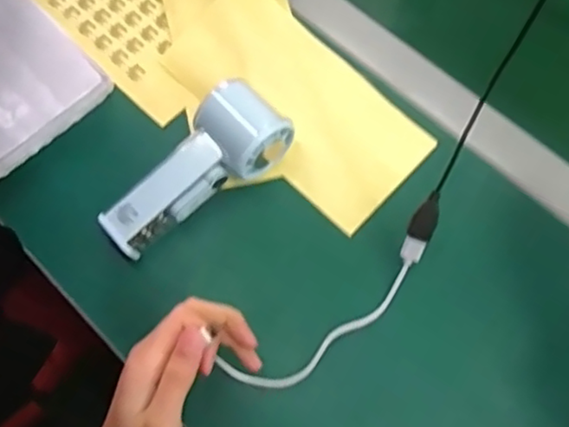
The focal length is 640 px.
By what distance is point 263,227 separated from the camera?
1.601ft

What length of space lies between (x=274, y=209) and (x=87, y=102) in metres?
0.177

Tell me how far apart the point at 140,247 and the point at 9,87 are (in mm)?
177

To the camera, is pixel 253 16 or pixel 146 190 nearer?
pixel 146 190

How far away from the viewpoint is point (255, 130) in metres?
0.444

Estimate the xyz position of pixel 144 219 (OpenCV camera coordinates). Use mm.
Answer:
(-102, 3, 457)

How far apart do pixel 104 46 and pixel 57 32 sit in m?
0.040

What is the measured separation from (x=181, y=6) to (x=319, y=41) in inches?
4.85

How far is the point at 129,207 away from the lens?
0.458 m

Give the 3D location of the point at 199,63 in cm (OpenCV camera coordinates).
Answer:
(-7.3, -12.8, 53.0)

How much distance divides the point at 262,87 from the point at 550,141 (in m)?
0.447

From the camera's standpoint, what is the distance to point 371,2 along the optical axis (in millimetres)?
958

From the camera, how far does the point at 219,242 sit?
0.487 meters

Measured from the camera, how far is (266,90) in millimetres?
526

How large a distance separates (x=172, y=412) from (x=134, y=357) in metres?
0.040

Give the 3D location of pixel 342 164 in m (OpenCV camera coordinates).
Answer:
(0.045, -0.040, 0.507)

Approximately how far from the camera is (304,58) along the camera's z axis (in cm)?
53.0

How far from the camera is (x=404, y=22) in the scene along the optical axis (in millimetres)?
961

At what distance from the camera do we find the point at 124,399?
1.233ft
